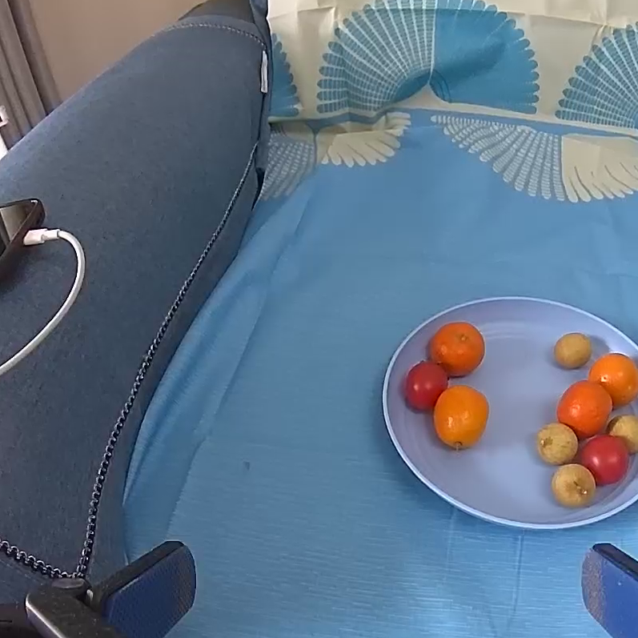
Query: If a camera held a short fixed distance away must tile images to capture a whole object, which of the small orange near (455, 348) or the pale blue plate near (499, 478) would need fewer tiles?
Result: the small orange
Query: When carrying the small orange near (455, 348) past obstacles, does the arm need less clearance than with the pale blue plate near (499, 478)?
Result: yes
